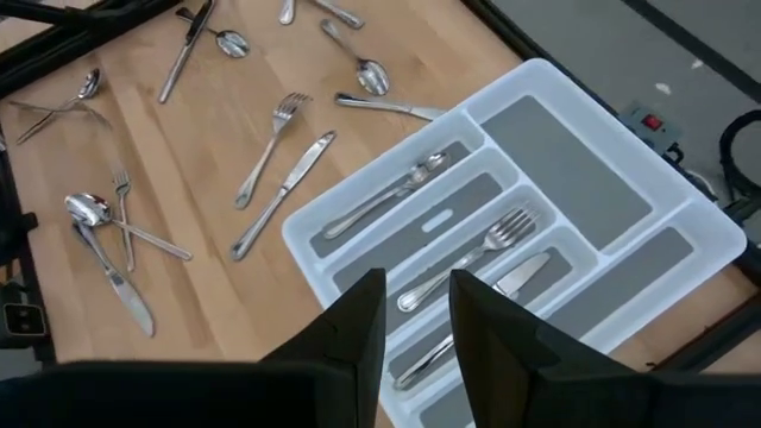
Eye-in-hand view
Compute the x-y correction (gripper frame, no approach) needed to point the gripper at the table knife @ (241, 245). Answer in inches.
left: 7.5 in, down: 6.0 in
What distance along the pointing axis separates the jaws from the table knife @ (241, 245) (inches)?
13.8 in
